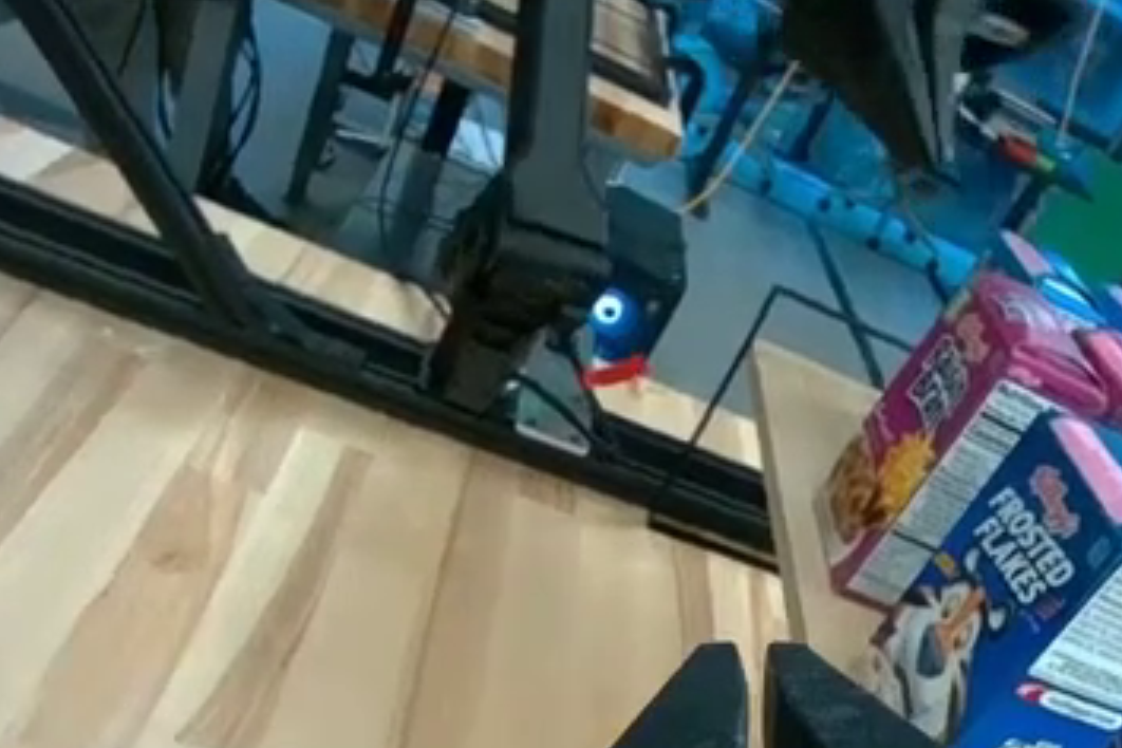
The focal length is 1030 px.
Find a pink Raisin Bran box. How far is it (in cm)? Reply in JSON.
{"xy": [993, 372], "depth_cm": 37.2}
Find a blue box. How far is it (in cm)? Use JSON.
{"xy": [1066, 603], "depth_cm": 27.4}
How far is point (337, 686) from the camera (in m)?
0.461
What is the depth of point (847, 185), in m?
4.281
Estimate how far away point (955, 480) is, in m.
0.385
